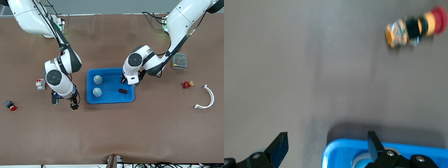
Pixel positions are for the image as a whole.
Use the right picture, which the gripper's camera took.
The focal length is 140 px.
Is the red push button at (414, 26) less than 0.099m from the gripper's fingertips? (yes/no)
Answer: no
